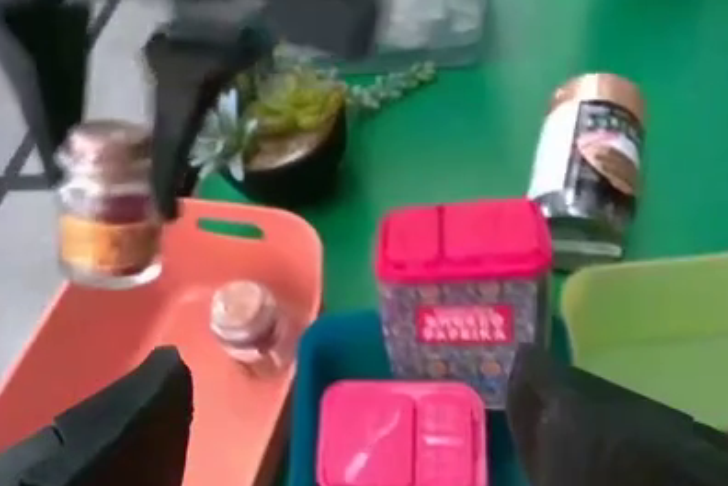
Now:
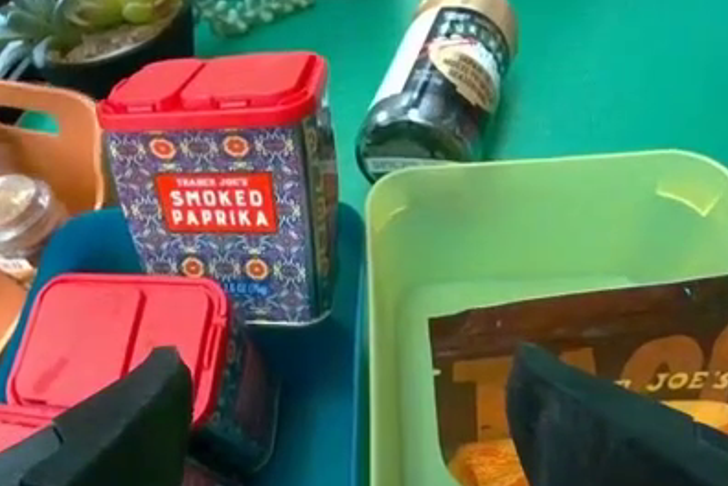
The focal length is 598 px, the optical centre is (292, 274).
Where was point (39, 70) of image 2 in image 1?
[238, 182]
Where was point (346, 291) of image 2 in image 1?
hidden
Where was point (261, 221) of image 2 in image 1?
[500, 336]
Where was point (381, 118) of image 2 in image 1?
[546, 212]
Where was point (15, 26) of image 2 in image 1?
[212, 147]
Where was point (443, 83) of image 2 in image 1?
[597, 178]
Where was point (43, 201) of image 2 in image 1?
[268, 302]
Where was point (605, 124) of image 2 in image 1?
out of view
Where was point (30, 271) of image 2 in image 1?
[258, 359]
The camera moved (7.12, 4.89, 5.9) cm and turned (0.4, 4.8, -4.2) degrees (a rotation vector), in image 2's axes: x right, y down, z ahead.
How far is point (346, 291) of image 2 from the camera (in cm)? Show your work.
Same point in image 1: hidden, so can't triangulate
Depth ~ 21.7 cm
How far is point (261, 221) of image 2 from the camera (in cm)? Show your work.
Same point in image 1: (500, 336)
Lens distortion: small
Corrected for the turn = (500, 336) rotated by (-0.4, -4.8, 4.2) degrees = (440, 352)
Disparity in x = 440 - 261 = 179 px
Pixels from centre = 440 - 292 = 148 px
Depth = (focal length * move right - pixels from centre * move ahead) / disparity = (598 * 7.12 - 148 * 5.9) / 179 = (4257.76 - 873.2) / 179 = 3384.56 / 179 = 18.9 cm
